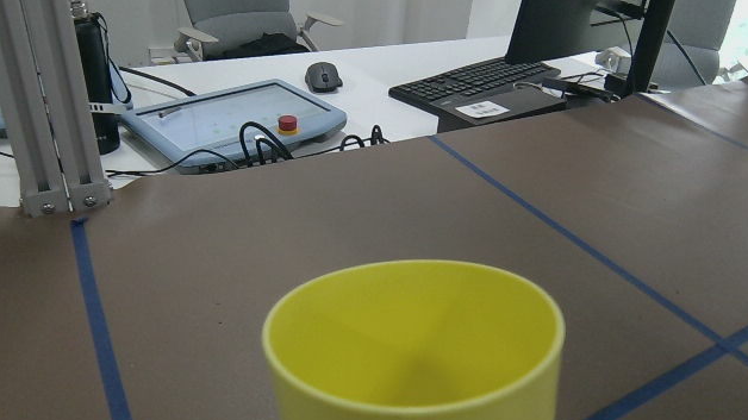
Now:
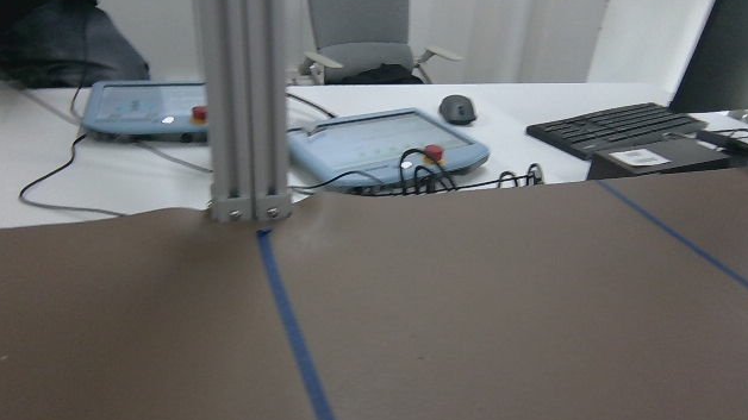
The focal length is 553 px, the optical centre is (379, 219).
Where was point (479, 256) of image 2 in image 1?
[300, 220]
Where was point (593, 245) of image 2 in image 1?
[413, 198]
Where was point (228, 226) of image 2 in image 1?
[41, 220]
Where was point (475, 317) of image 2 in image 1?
[285, 278]
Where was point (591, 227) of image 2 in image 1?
[414, 181]
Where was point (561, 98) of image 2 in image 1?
[426, 56]
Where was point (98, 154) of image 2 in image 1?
out of view
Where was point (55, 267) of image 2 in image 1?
out of view
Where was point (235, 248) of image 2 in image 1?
[48, 240]
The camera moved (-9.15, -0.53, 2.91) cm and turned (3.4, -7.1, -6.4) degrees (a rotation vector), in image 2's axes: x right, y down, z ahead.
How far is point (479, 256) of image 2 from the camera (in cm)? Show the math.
Match in image 1: (300, 220)
Lens distortion: small
Corrected for the turn = (300, 220) rotated by (-3.4, 7.1, 6.4) degrees = (367, 248)
Disparity in x = 367 − 479 = -112 px
Pixels from centre = 367 − 379 = -12 px
Depth = (focal length × move right − pixels from centre × move ahead) ÷ disparity = (553 × (-9.15) − (-12) × 2.91) ÷ (-112) = (-5059.95 − (-34.92)) ÷ (-112) = -5025.03 ÷ (-112) = 44.9 cm
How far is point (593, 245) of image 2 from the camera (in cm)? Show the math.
Match in image 1: (413, 198)
Lens distortion: small
Corrected for the turn = (413, 198) rotated by (-3.4, 7.1, 6.4) degrees = (483, 239)
Disparity in x = 483 − 593 = -110 px
Pixels from centre = 483 − 379 = 104 px
Depth = (focal length × move right − pixels from centre × move ahead) ÷ disparity = (553 × (-9.15) − 104 × 2.91) ÷ (-110) = (-5059.95 − 302.64) ÷ (-110) = -5362.59 ÷ (-110) = 48.8 cm
